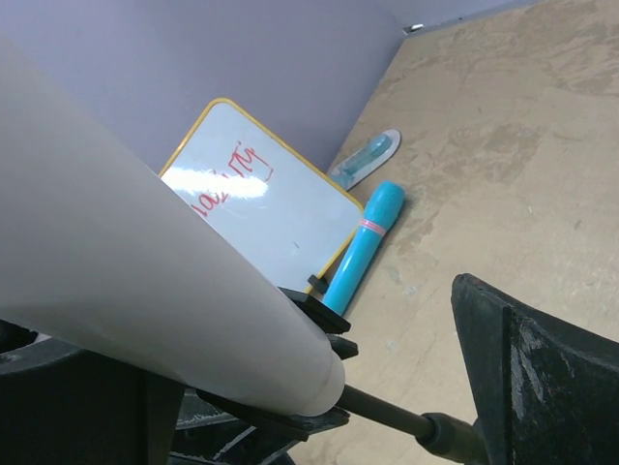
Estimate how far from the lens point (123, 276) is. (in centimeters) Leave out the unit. 7.1
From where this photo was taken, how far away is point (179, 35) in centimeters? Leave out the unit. 67.3
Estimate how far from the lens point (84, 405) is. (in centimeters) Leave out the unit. 7.9
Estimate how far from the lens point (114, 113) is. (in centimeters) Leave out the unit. 65.2
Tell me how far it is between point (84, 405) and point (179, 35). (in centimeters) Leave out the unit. 70.3
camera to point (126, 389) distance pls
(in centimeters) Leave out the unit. 9.5
